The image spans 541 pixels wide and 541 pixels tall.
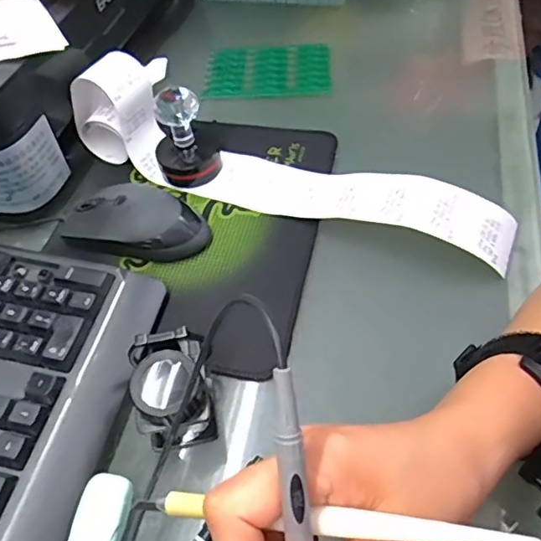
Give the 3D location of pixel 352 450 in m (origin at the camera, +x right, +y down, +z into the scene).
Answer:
(0.031, 0.068, 0.211)

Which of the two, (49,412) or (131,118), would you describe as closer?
(49,412)

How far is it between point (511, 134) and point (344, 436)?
14.92 inches

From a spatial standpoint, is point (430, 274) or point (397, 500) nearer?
point (397, 500)

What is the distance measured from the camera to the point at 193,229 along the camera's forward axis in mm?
420

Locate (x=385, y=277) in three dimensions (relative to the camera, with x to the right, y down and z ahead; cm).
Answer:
(8.2, 0.5, 39.3)

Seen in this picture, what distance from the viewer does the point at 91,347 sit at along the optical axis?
361 mm

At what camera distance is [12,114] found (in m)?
0.40

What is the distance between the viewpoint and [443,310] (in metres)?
0.38

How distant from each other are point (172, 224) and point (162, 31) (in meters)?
0.30

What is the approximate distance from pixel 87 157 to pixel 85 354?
21.3cm

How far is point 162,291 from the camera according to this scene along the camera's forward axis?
1.306ft

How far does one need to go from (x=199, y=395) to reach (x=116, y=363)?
0.260 feet

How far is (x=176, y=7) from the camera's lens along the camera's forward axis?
2.066ft

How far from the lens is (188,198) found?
1.541 feet

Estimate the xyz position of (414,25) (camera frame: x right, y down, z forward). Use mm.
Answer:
(186, -315, 709)

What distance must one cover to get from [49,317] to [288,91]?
12.83 inches

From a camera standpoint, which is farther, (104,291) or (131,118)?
(131,118)

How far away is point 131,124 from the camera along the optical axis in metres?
0.47

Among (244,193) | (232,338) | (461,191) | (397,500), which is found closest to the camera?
(397,500)

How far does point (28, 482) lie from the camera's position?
0.31 metres

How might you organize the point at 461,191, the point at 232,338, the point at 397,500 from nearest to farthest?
the point at 397,500 → the point at 232,338 → the point at 461,191

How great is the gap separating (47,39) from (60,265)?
0.17 metres
